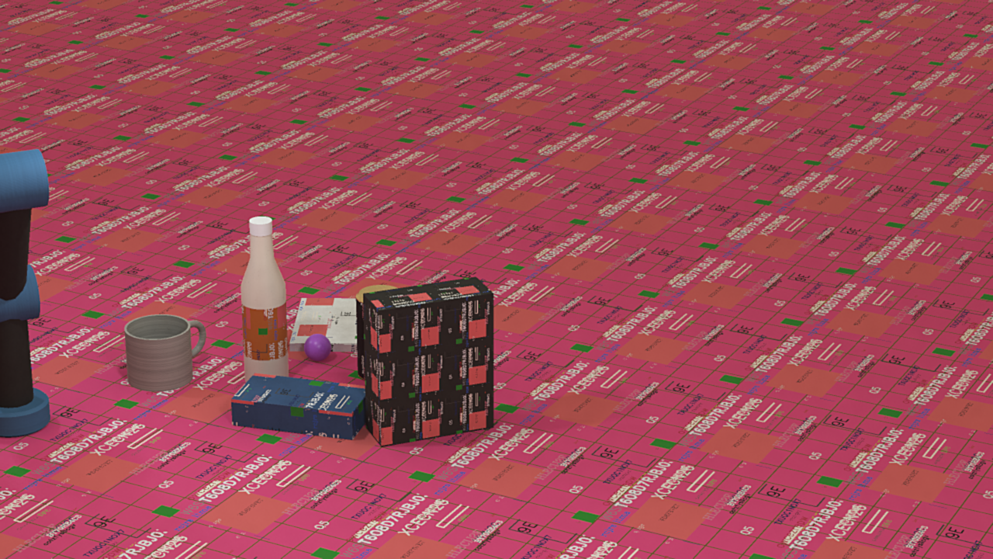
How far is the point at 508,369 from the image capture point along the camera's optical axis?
10.466ft

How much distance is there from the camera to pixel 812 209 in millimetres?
3787

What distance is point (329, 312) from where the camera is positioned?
3346mm

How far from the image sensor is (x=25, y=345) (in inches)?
117.13

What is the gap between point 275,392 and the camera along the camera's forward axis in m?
3.024

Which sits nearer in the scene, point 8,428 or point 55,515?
point 55,515

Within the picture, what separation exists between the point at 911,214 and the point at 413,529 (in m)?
1.334

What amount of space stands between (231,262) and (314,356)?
41.9 cm

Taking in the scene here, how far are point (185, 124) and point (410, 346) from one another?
140.2 cm

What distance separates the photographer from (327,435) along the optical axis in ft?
9.802

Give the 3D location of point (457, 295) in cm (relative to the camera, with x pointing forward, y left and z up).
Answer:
(293.6, 5.0, -2.0)

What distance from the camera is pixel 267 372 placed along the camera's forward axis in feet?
10.249

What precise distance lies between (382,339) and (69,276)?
0.789m

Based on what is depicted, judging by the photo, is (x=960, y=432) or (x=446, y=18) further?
(x=446, y=18)

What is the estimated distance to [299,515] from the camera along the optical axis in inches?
109.73

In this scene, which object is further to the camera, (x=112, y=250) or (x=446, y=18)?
(x=446, y=18)

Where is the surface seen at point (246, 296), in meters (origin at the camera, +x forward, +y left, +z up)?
(3.091, 0.335, -0.022)

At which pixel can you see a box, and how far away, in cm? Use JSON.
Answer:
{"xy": [300, 406], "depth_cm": 298.4}
